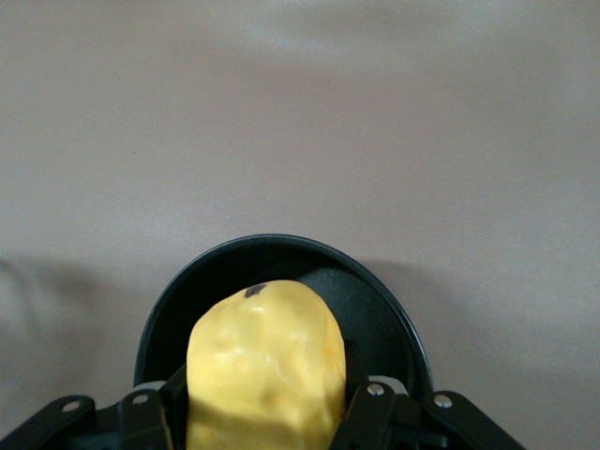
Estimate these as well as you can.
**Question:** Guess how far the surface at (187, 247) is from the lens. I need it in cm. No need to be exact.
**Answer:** around 32 centimeters

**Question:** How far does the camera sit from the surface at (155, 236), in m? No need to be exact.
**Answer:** around 0.33 meters

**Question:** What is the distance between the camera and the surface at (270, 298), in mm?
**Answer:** around 130 millimeters

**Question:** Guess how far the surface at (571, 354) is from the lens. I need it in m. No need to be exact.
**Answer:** around 0.22 meters

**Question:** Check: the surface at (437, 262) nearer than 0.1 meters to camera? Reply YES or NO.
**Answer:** NO

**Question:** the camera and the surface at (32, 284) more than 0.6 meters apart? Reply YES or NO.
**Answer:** NO

